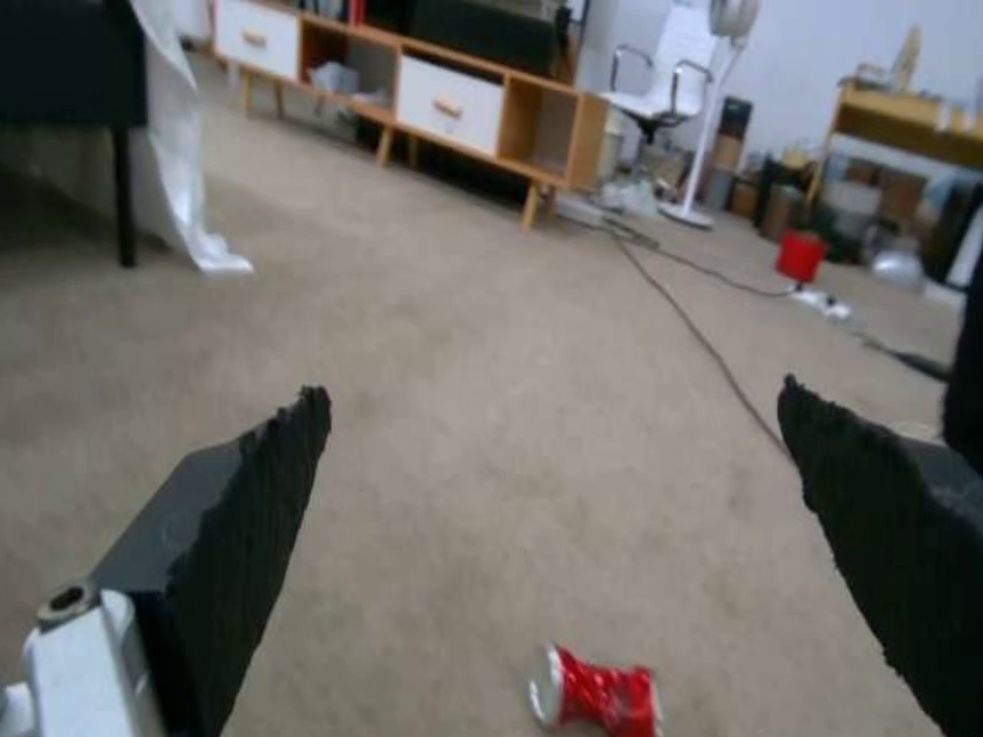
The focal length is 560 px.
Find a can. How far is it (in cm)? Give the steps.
Location: (598, 698)
Edge pixels: (530, 683), (659, 716)
Span in the image = √((659 − 530)² + (716 − 683)²) = 133 px
Actual span ≈ 11.4 cm
Depth = focal length × actual span ÷ span in the image = 560 × 11.4 ÷ 133 = 48.0 cm
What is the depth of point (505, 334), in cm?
118.7
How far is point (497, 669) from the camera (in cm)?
52.6
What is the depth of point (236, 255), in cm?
115.1
